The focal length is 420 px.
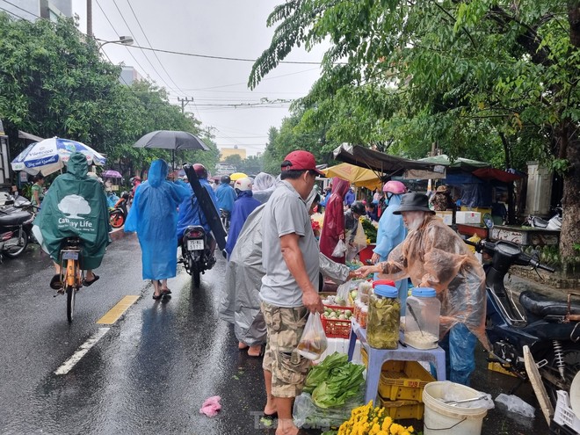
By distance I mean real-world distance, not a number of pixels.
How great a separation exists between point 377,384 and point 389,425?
503 mm

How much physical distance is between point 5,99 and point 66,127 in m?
2.74

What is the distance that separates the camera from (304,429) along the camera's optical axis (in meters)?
3.12

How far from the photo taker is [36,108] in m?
15.1

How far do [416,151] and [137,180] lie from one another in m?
13.2

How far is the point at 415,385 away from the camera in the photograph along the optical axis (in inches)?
124

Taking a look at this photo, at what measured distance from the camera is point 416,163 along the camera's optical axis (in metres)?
8.61

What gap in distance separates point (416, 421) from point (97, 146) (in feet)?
59.3

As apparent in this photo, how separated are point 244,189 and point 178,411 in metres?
3.36

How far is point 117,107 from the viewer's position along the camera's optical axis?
17016 millimetres

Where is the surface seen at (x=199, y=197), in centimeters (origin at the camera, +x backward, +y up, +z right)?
(-639, 31, -138)

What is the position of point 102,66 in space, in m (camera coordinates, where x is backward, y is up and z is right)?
(-16.86, 6.10, -7.58)

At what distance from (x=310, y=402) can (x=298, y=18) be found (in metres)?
6.78

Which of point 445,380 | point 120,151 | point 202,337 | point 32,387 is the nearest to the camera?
point 445,380

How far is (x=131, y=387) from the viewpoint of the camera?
3664 millimetres

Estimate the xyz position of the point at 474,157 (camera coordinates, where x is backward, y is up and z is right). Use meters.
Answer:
(-17.03, 2.44, 7.55)

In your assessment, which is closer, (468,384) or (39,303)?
(468,384)

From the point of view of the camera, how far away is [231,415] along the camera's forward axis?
10.8 feet

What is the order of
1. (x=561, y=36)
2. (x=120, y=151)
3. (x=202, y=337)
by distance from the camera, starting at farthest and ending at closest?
1. (x=120, y=151)
2. (x=561, y=36)
3. (x=202, y=337)

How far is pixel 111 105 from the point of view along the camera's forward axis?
1678 cm

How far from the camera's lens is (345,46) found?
6.58 m

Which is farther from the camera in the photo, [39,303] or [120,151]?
[120,151]

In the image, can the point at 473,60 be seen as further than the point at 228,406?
Yes
